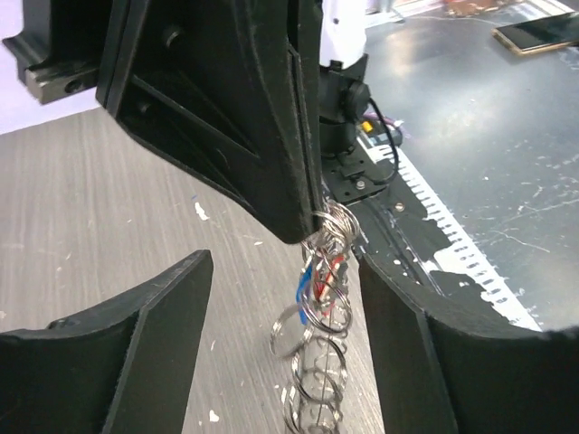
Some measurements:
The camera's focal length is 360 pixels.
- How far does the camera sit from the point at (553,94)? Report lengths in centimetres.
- The point at (553,94) sits about 52.7 cm away.
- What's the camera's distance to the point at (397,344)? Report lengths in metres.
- The depth is 0.093 m.
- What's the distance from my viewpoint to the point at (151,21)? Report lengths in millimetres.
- Maybe 89 mm.
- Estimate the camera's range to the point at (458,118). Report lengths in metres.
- The camera is 0.512 m from the point at (458,118).
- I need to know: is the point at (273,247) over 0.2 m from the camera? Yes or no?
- Yes.
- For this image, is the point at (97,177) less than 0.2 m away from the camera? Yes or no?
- No.
